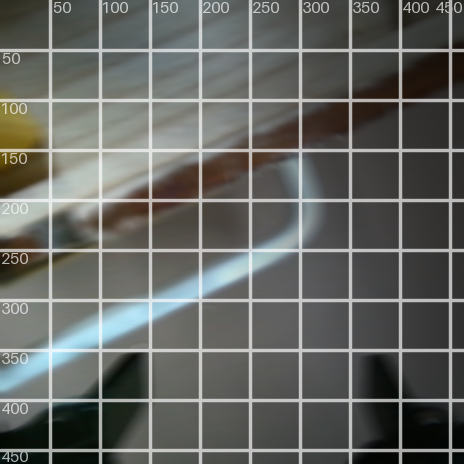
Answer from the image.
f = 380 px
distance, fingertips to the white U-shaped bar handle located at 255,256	0.06 m.
